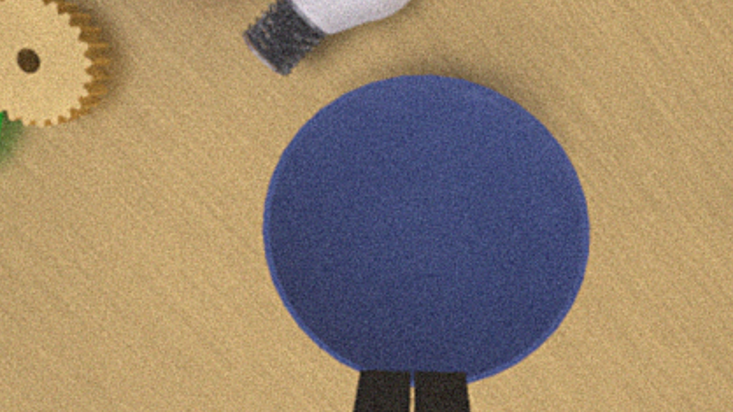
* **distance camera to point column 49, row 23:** 0.288m
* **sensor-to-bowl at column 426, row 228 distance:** 0.297m
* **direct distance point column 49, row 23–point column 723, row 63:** 0.291m
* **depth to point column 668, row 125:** 0.270m
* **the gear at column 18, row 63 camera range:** 0.297m
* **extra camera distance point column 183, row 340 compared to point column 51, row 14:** 0.051m
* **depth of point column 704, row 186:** 0.274m
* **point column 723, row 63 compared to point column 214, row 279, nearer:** point column 723, row 63
